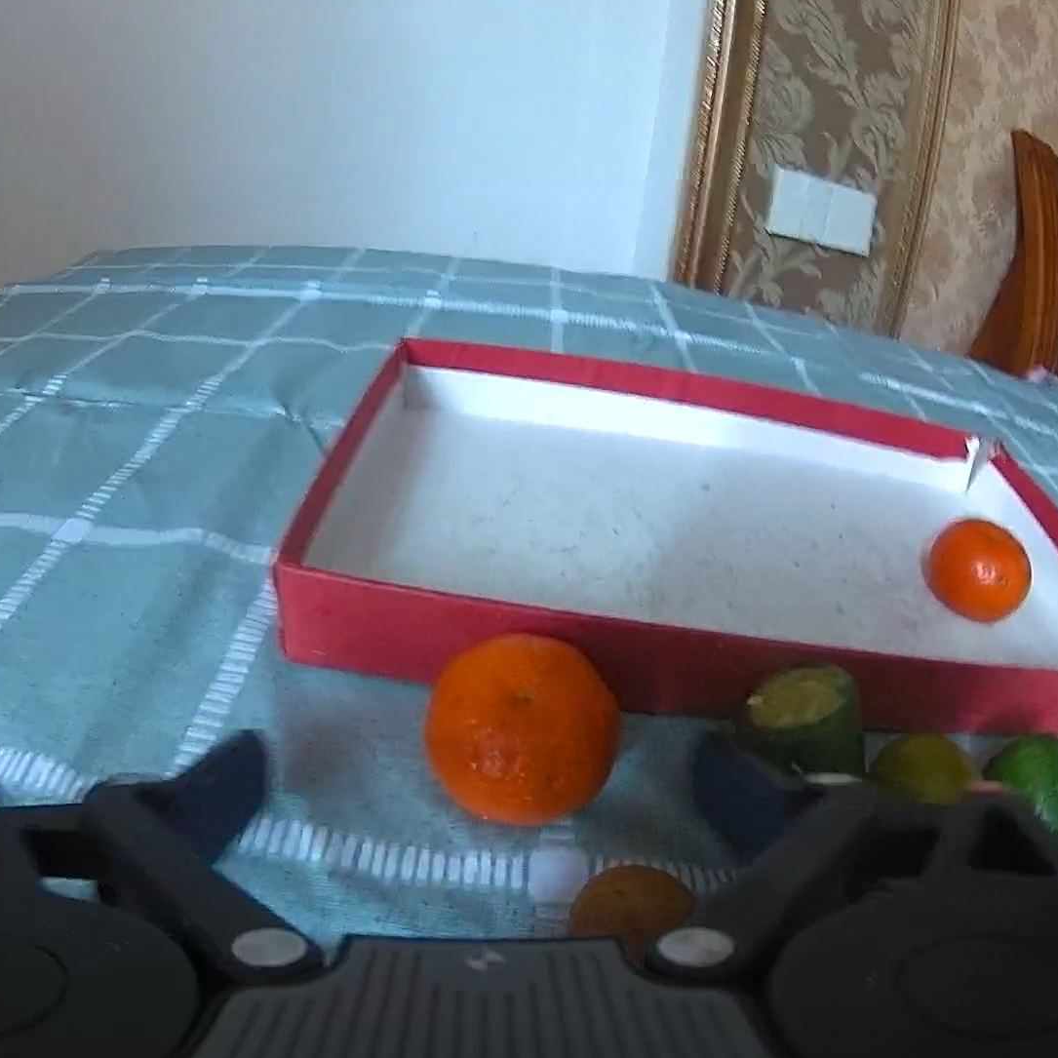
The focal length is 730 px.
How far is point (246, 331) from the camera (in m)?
0.426
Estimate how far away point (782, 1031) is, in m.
0.047
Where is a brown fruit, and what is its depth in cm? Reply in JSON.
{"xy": [629, 902], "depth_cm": 12.7}
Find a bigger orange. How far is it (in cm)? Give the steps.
Pixel: (524, 725)
Edge pixels: (426, 716), (618, 744)
Size in pixels = √((618 - 426)² + (744 - 716)²) = 194 px
Actual size ≈ 4.2 cm
Depth = focal length × actual size / size in pixels = 730 × 4.2 / 194 = 15.8 cm
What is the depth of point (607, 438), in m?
0.330
